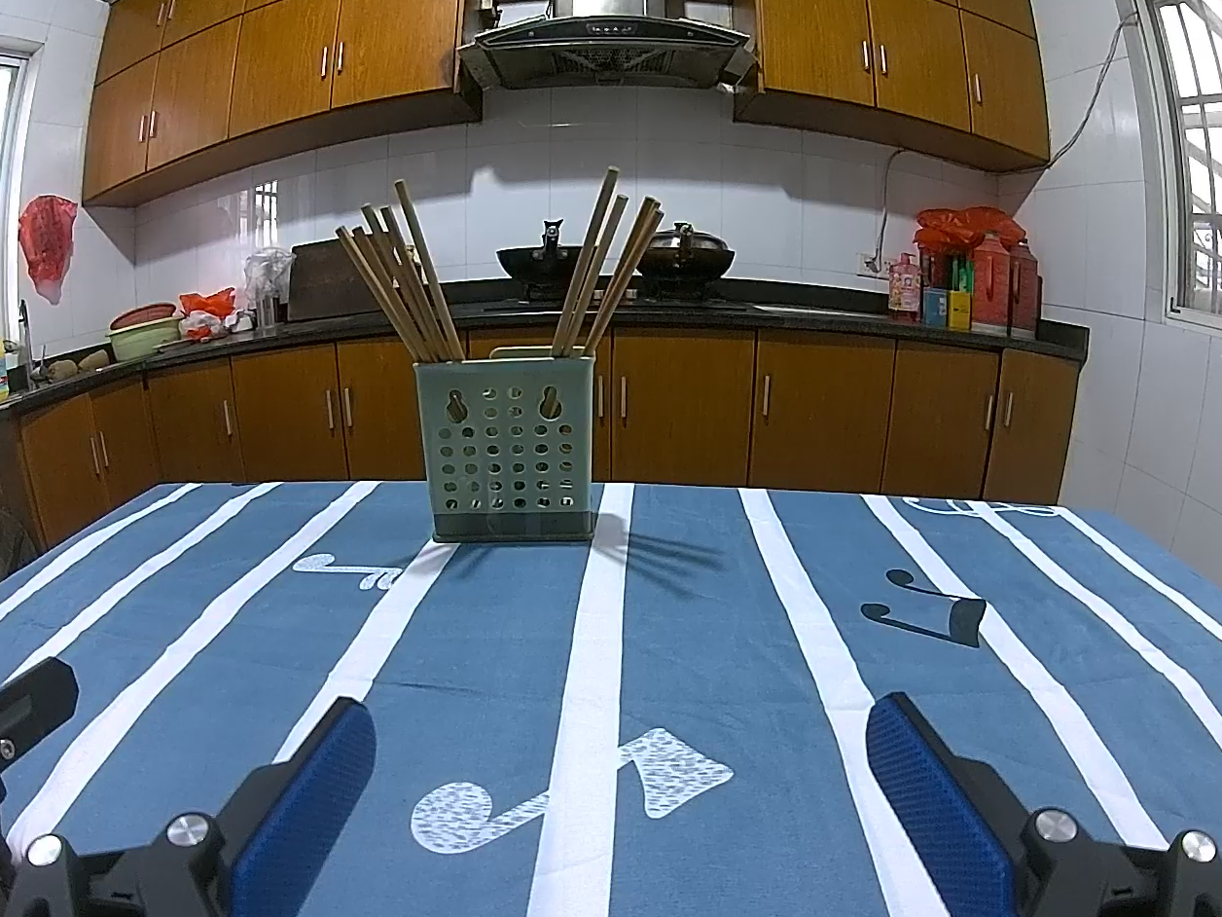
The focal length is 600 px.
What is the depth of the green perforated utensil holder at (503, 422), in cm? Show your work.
Actual span ~ 12.9 cm
Opposite edges: (423, 445), (591, 443)
Span in pixels = sqrt((591 - 423)**2 + (445 - 443)**2) = 168 px
Depth = focal length * actual span / span in pixels = 600 * 12.9 / 168 = 46.1 cm
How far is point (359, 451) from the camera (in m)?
1.59
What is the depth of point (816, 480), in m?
1.67
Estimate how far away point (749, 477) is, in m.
1.66
